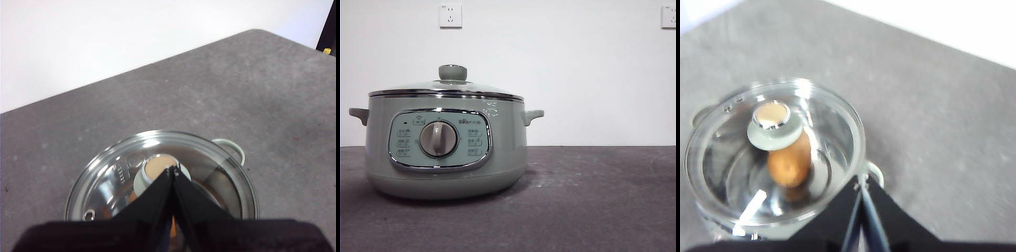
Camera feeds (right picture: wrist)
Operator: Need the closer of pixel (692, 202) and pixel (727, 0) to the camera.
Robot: Pixel (692, 202) is in front.
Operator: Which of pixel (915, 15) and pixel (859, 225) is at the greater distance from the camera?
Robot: Probably pixel (915, 15).
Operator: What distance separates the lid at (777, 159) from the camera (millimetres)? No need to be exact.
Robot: Somewhere near 440 mm.
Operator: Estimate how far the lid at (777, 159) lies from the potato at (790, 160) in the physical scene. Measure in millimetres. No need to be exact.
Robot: Somewhere around 19 mm.
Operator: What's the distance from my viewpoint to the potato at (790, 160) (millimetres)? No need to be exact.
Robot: The camera is 439 mm from the potato at (790, 160).
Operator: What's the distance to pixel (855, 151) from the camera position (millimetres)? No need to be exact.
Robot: 416 mm.
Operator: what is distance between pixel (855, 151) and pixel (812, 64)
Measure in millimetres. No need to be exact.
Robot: My estimate is 385 mm.
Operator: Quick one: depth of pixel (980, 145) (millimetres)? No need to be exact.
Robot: Looks like 571 mm.
